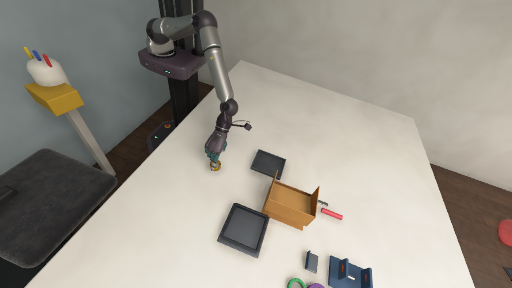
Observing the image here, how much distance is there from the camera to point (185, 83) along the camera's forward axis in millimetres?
1323

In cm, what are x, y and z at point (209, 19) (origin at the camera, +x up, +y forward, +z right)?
(48.1, 77.8, -18.0)

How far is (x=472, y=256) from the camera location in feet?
5.692

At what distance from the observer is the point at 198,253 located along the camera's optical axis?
2.280ft

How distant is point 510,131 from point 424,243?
2.115 m

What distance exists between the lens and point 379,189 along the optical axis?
1026 mm

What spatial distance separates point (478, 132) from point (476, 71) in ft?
2.319

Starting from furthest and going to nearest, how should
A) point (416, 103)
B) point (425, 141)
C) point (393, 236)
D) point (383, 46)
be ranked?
point (425, 141) → point (416, 103) → point (383, 46) → point (393, 236)

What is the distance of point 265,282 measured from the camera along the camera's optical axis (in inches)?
26.53

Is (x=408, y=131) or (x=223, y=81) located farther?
(x=408, y=131)

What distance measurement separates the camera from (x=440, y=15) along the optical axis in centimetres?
156.3

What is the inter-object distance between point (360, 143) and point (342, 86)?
3.781 ft

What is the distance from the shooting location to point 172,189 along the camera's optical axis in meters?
0.830

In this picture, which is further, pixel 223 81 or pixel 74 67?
pixel 74 67

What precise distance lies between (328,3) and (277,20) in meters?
0.467

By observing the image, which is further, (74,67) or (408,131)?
(408,131)

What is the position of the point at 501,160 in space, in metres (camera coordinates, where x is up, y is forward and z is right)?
(-0.177, 2.164, 2.639)

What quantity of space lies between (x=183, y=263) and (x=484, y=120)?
112.12 inches

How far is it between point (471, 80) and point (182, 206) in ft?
8.313

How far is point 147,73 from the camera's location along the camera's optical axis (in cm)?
188.5

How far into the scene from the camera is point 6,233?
81.8 centimetres

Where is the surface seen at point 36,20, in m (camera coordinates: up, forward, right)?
(0.625, 1.019, -1.111)

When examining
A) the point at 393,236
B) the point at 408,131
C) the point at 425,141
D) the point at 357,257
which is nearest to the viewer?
the point at 357,257
